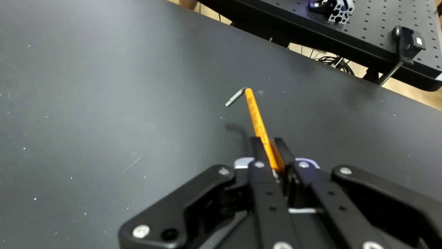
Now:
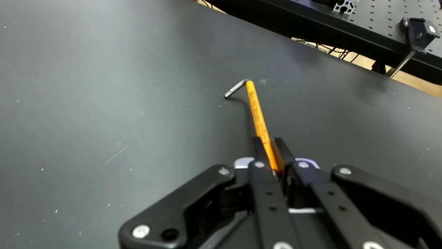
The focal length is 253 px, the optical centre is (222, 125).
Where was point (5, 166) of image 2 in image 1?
[40, 175]
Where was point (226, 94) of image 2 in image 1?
[226, 104]
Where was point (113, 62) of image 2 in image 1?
[125, 77]
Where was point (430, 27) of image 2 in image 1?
[417, 38]
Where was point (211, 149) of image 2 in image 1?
[214, 158]
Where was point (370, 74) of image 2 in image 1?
[360, 83]
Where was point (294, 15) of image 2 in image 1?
[291, 24]
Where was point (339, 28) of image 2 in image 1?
[334, 37]
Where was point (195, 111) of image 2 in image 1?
[200, 122]
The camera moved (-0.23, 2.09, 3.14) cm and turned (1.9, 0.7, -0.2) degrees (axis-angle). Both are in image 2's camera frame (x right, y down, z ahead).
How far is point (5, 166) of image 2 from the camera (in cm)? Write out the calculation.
In image 1: (40, 175)
Lens distortion: small
Corrected for the turn = (40, 175) rotated by (-1.9, -0.7, 0.2) degrees = (34, 184)
Disparity in x = 34 - 5 = 29 px
Pixels from centre = 34 - 222 = -188 px
Depth = (focal length × move right - pixels from centre × move ahead) / disparity = (253 × (-0.23) - (-188) × 3.14) / 29 = (-58.19 - (-590.32)) / 29 = 532.13 / 29 = 18.3 cm
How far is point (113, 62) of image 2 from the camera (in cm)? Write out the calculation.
In image 1: (125, 77)
Lens distortion: small
Corrected for the turn = (125, 77) rotated by (-1.9, -0.7, 0.2) degrees = (122, 85)
Disparity in y = 85 - 62 = 23 px
Pixels from centre = 85 - 125 = -40 px
Depth = (focal length × move down - pixels from centre × move ahead) / disparity = (253 × 2.09 - (-40) × 3.14) / 23 = (528.77 - (-125.6)) / 23 = 654.37 / 23 = 28.5 cm
